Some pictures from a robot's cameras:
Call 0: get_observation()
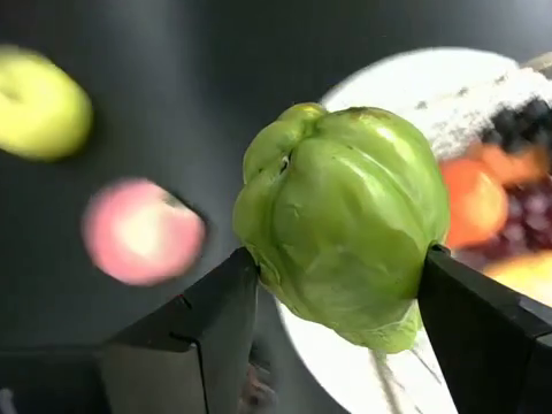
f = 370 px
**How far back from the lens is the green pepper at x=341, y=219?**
8.7 centimeters

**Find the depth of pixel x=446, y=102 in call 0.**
34.6 centimeters

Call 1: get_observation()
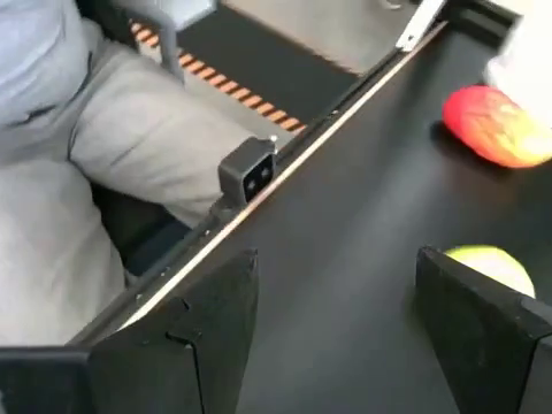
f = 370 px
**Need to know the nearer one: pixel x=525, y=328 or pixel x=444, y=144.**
pixel x=525, y=328

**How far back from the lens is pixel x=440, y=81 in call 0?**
34.8 centimeters

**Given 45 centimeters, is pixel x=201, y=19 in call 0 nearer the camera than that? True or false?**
true

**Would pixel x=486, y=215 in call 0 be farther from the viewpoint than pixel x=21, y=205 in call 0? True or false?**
false

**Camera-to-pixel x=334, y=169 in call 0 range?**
8.7 centimeters

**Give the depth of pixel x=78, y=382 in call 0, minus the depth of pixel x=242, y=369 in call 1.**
-5.2 centimeters

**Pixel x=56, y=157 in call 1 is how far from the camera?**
51.7 centimeters

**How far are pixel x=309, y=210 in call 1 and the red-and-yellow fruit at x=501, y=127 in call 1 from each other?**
20.7 centimeters

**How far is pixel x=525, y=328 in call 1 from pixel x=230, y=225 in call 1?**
28.5 centimeters

